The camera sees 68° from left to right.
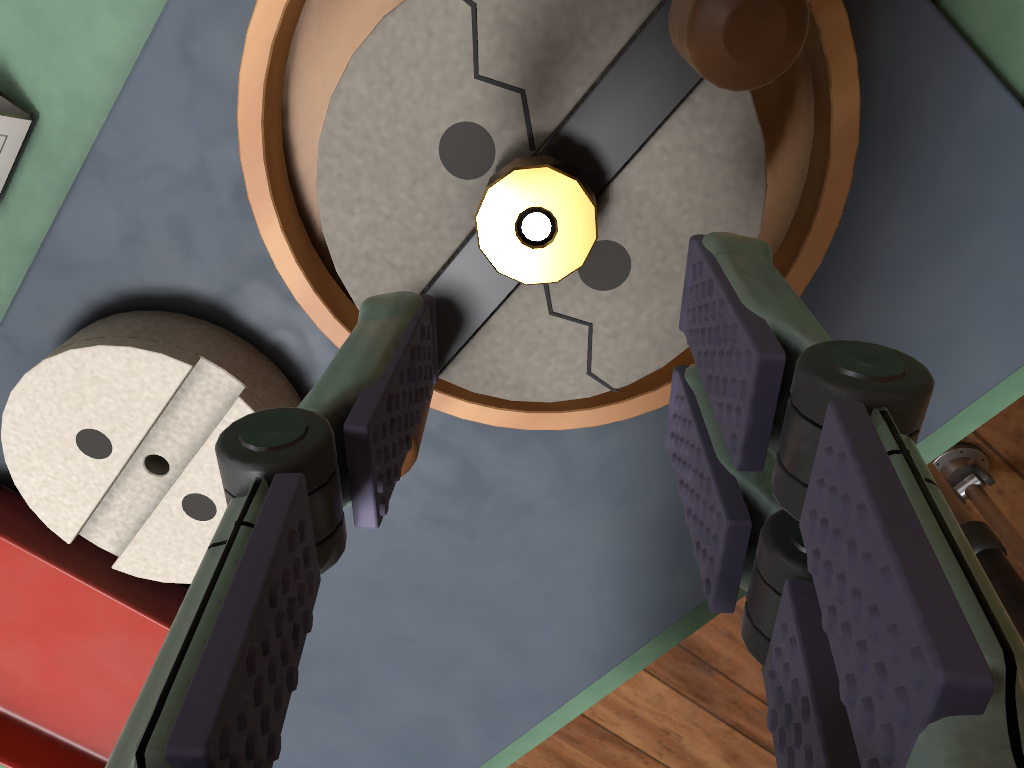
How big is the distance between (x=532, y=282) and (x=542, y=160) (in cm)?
3.3

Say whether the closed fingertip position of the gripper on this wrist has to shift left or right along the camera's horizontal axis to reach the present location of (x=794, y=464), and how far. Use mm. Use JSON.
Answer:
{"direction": "right", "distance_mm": 27}

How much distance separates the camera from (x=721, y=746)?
1.634 meters

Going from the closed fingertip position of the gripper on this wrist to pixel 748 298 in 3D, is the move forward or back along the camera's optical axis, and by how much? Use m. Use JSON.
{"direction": "back", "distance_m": 0.024}

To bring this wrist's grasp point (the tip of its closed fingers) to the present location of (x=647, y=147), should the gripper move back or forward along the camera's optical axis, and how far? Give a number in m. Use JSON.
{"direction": "forward", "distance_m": 0.078}

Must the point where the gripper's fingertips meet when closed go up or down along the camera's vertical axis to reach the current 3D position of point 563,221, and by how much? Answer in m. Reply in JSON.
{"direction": "up", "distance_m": 0.044}

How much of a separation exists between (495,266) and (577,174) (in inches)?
1.30

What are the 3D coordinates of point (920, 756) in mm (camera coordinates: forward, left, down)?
(53, -29, 26)

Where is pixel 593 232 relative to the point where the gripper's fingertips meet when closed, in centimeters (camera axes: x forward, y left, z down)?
(7.3, -1.5, -4.1)

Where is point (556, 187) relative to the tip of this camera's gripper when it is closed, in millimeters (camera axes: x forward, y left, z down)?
(68, -4, -52)

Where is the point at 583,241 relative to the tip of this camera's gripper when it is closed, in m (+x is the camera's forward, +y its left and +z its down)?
(0.074, -0.012, -0.039)

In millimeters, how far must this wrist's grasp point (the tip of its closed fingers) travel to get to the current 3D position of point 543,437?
230

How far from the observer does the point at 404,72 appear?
0.202m

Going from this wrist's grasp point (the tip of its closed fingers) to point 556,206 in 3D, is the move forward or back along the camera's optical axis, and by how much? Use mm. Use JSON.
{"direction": "forward", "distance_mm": 70}

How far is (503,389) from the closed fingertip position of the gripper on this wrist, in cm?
11.8

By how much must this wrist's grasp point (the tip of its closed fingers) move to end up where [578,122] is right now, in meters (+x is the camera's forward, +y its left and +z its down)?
(0.076, -0.011, -0.072)

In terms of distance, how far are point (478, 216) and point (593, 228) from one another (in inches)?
1.22

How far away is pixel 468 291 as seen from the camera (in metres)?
0.232

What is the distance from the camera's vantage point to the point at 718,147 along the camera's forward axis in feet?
0.680

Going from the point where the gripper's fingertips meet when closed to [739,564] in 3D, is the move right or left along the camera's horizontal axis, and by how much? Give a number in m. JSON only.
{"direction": "right", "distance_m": 0.025}
